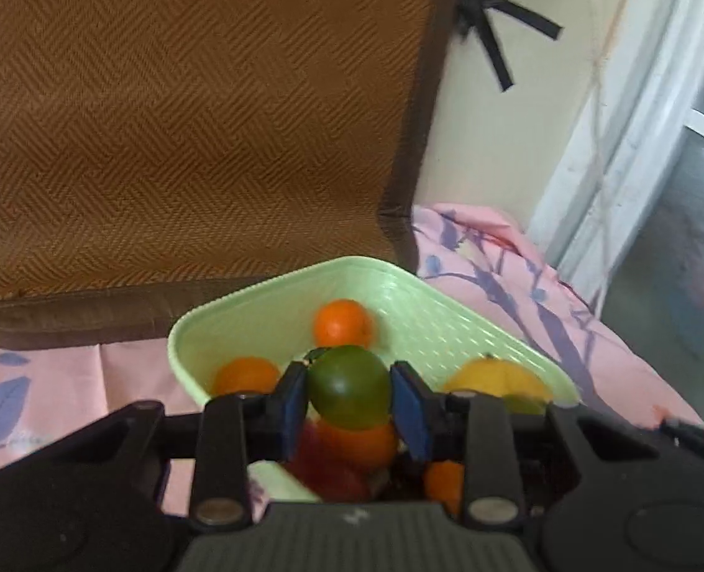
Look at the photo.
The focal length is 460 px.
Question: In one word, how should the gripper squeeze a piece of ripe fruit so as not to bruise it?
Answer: Gently

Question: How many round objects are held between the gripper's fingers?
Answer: One round object

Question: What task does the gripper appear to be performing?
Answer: It appears to be picking up or placing a round green object at a container of fruit.

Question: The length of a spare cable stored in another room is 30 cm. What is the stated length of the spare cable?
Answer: The stated length of the spare cable is 30 cm.

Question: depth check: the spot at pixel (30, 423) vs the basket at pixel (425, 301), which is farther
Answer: the basket at pixel (425, 301)

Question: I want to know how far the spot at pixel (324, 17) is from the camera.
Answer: 28.0 cm

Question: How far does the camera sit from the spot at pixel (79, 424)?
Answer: 19.2 cm

